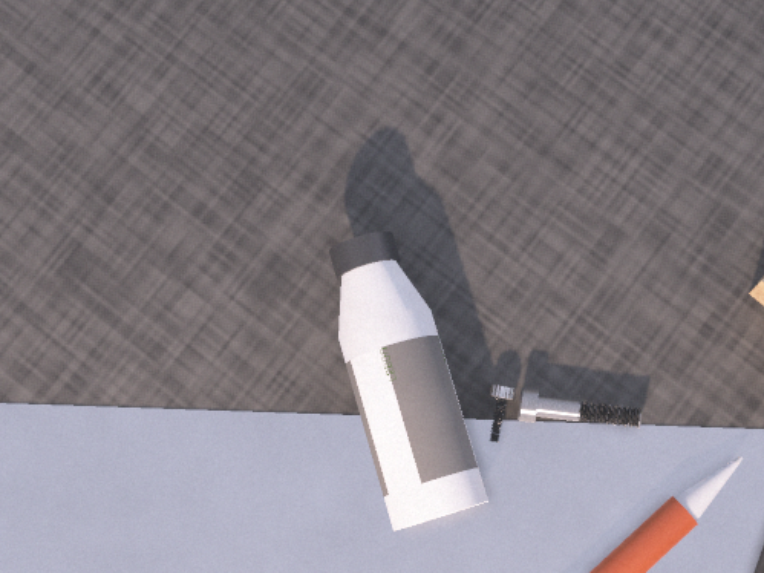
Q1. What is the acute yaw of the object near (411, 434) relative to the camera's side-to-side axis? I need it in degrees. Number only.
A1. 74

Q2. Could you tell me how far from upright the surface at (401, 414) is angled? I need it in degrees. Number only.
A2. 84

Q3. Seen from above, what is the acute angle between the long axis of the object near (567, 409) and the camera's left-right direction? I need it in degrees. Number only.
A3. 8

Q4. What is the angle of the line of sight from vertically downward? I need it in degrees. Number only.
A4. 11

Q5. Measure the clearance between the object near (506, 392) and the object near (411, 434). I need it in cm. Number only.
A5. 1

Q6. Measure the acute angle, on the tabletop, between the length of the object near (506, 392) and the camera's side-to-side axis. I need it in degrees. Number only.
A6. 79

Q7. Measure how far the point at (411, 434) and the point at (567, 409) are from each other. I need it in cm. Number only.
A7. 7

